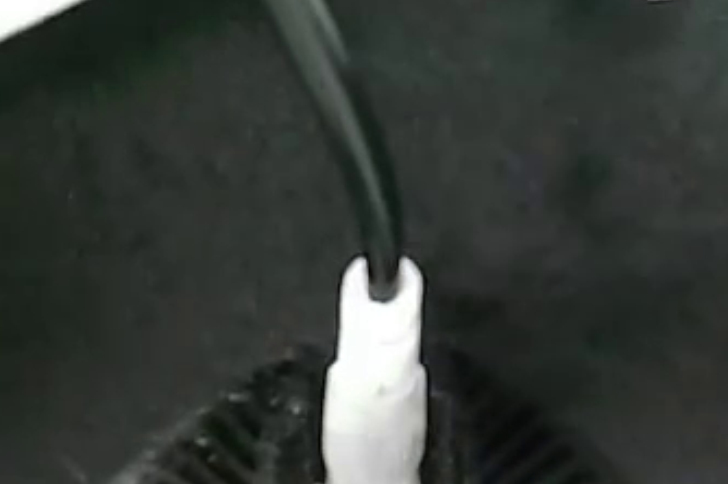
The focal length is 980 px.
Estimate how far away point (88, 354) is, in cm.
14.6
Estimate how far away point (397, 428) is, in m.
0.121
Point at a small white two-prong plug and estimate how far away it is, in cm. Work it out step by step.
Position in the image: (369, 443)
Endpoints: (321, 428), (426, 428)
Size in pixels = 426 - 321 = 105 px
Real size: about 1.3 cm
Depth = focal length * real size / size in pixels = 980 * 1.3 / 105 = 12.1 cm
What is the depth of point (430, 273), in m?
0.134
